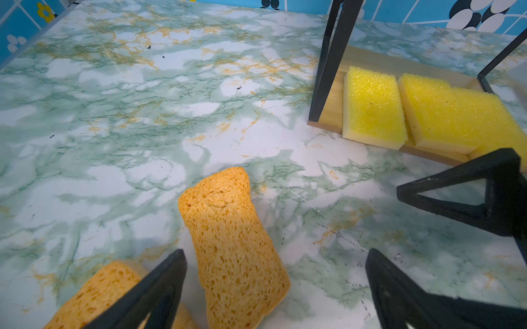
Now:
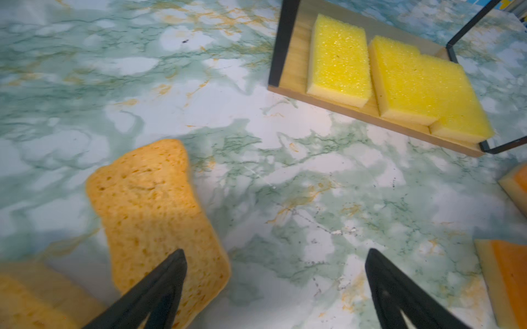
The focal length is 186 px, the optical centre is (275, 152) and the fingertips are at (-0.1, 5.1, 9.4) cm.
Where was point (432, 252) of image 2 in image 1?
[489, 287]
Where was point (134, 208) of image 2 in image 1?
[213, 221]
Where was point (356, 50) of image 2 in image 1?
[389, 97]
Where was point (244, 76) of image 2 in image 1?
[287, 113]
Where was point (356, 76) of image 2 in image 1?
[390, 121]
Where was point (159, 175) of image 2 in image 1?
[229, 196]
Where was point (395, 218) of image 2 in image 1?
[442, 247]
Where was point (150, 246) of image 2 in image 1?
[225, 253]
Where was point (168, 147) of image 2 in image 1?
[235, 173]
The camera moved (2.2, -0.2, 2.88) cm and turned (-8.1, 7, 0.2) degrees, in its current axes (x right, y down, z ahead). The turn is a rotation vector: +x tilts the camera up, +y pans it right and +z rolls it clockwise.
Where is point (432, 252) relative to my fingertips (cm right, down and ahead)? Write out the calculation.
Same point in image 1: (489, 287)
Lens distortion: small, but non-square pixels can throw off triangulation
Depth ≈ 18.2 cm
Right of the camera ≈ 15.4 cm
Down from the camera ≈ 9.3 cm
Offset = (right, down, depth) − fingertips = (15.4, 9.3, 18.2) − (-0.1, 5.1, 9.4) = (15.5, 4.2, 8.8) cm
Would closing now pinch that exact spot? no
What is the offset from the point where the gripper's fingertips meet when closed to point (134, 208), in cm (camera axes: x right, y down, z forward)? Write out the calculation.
Same point in image 1: (213, 221)
Lens distortion: small
Corrected for the turn = (213, 221) rotated by (8.1, -7, -0.2) degrees = (190, 195)
Parallax in x = 190 − 134 = 56 px
Pixels from centre = 190 − 275 = -85 px
Depth = (focal length × move right − pixels from centre × move ahead) ÷ parallax = (186 × 2.2 − (-85) × 2.88) ÷ 56 = (409.2 − (-244.8)) ÷ 56 = 654 ÷ 56 = 11.7 cm
Right of the camera ≈ -9.0 cm
Down from the camera ≈ 3.3 cm
Offset = (right, down, depth) − fingertips = (-9.0, 3.3, 11.7) − (-0.1, 5.1, 9.4) = (-8.9, -1.8, 2.3) cm
Would closing now pinch that exact spot? no
